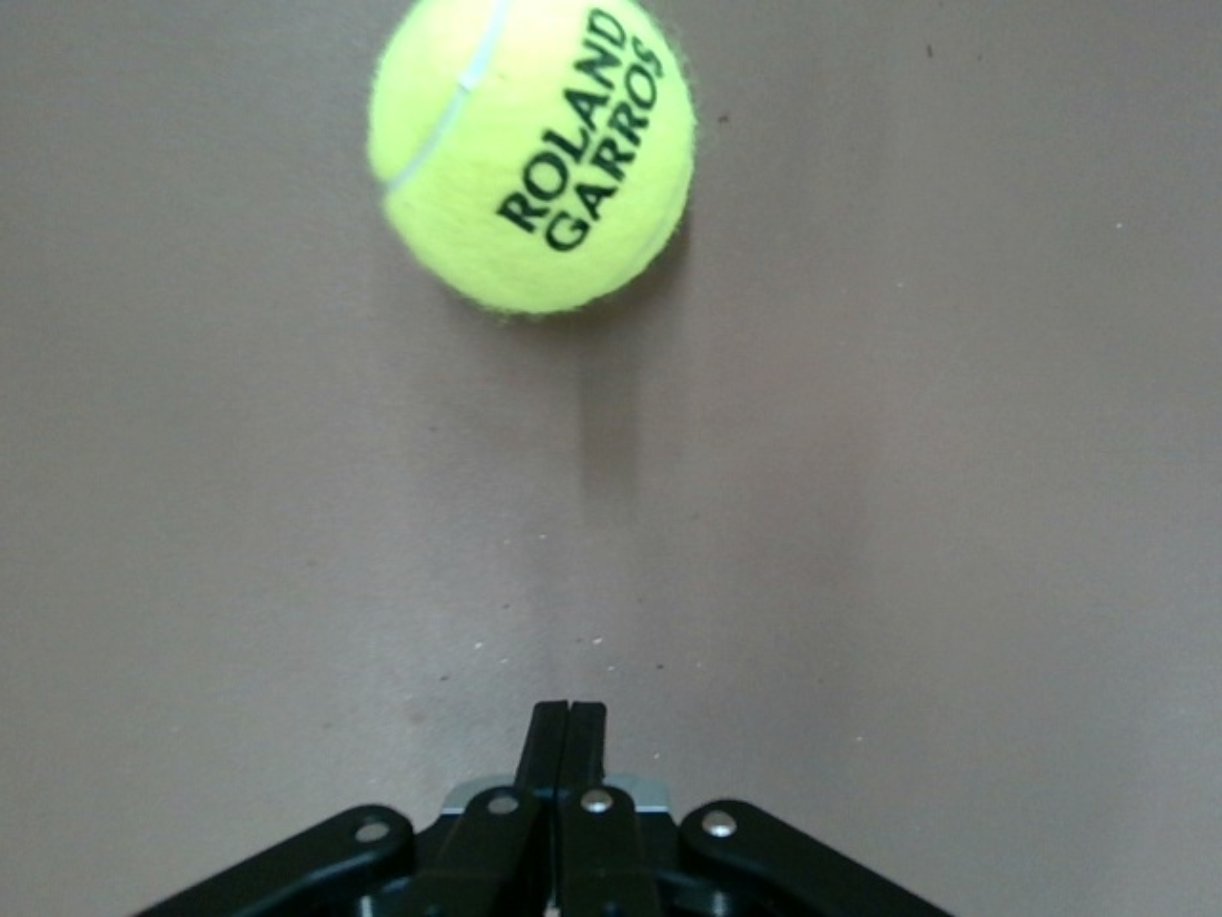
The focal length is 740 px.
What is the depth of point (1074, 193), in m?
0.209
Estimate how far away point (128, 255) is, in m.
0.185
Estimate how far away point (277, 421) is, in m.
0.201
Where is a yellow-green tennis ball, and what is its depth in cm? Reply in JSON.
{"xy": [531, 123], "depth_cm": 11.9}
